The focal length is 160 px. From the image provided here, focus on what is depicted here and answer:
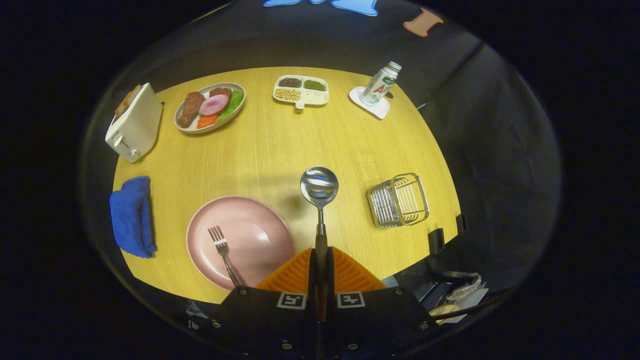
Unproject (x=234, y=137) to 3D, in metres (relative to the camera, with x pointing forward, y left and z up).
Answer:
(0.308, 0.201, 0.114)

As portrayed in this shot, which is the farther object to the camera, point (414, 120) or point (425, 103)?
point (425, 103)

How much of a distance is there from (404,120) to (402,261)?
551 mm

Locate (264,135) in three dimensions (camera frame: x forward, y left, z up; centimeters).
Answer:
(33.1, 13.4, 11.9)

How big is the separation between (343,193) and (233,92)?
434 mm

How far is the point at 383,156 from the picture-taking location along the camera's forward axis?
411mm

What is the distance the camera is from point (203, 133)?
0.936 ft

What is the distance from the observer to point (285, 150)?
0.333 m

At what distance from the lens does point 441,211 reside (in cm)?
41.6

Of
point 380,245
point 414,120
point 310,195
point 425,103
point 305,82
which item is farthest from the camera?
point 425,103

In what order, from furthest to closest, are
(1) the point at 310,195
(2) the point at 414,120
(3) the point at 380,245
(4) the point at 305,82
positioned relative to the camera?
(2) the point at 414,120 → (4) the point at 305,82 → (3) the point at 380,245 → (1) the point at 310,195

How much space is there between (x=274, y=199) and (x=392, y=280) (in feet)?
4.587

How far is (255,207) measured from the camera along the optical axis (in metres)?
0.256

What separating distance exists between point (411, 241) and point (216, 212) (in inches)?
17.51

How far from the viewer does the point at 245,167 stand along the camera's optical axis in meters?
0.294

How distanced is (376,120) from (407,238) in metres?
0.408

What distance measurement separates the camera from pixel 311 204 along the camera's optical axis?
0.307 meters

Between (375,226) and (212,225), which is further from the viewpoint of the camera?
(375,226)

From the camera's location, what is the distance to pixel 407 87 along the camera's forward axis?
2.033 ft

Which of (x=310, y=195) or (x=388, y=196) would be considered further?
(x=388, y=196)

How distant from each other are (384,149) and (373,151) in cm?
4.6

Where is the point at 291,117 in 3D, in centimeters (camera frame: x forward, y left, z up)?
(37.0, 8.3, 18.6)

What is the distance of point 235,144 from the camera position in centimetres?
30.3
